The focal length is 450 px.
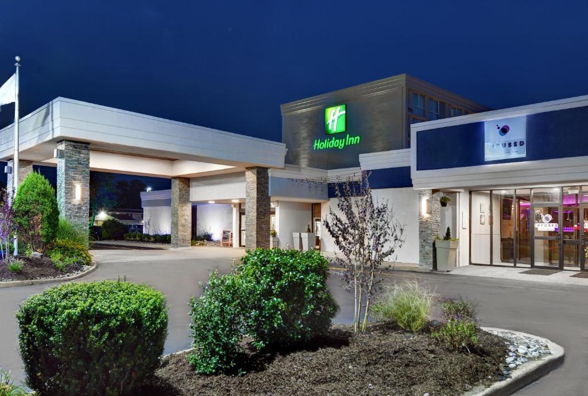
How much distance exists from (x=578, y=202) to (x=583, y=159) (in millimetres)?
2493

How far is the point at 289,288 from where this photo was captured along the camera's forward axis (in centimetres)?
535

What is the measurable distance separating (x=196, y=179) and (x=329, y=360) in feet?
79.9

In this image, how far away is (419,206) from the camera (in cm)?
1800

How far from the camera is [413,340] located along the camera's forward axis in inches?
223

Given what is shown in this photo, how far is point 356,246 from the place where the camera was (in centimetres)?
687

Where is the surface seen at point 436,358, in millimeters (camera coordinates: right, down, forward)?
(1623, 1832, 5102)

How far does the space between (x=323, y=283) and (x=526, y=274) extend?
12820 mm

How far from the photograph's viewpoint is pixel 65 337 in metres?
3.48

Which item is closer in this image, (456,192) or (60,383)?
(60,383)

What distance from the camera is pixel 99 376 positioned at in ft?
11.6

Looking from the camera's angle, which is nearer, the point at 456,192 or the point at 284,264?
the point at 284,264

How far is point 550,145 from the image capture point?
48.2ft

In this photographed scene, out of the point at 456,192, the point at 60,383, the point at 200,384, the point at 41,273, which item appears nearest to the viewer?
the point at 60,383

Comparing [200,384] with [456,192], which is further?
[456,192]

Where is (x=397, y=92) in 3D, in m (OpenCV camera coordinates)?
(6.69, -6.88, 29.12)

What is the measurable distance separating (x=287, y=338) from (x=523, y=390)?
266 cm

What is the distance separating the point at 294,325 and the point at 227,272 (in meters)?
10.2

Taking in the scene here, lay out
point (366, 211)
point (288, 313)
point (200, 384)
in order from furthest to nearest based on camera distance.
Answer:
1. point (366, 211)
2. point (288, 313)
3. point (200, 384)

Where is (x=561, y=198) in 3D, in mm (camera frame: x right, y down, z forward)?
(9685, 31, 16250)

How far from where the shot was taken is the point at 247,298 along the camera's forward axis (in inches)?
196

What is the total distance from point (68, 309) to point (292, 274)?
8.30ft

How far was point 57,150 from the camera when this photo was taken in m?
17.6
